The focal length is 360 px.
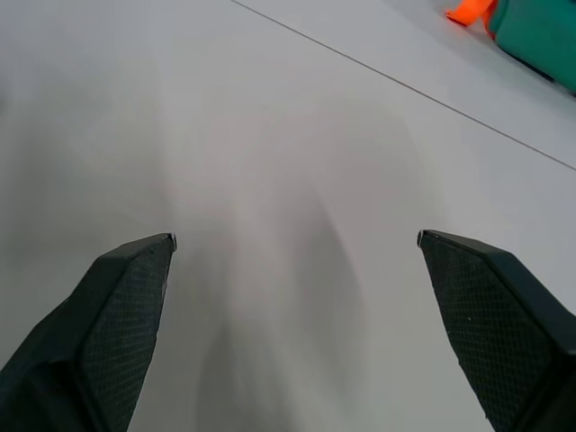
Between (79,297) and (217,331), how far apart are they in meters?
0.058

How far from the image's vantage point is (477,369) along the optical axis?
73mm

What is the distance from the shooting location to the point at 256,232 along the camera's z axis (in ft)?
0.458

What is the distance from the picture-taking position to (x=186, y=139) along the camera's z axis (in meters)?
0.153

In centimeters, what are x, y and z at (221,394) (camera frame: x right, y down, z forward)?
(-1.8, 5.3, 10.6)

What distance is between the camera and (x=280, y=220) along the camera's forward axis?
146 millimetres

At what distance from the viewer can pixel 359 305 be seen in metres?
0.135

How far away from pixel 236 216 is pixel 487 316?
0.310ft

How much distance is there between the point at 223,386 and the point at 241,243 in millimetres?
50

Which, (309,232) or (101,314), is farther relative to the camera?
(309,232)

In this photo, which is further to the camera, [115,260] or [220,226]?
[220,226]

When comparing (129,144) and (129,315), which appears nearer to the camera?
(129,315)

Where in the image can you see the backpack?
[540,31]

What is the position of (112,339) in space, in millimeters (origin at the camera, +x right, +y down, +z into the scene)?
(-31, 22, 64)

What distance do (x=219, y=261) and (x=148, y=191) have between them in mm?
38

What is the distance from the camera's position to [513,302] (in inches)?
2.48

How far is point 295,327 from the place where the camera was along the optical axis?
0.124 metres

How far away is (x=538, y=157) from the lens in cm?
26.5
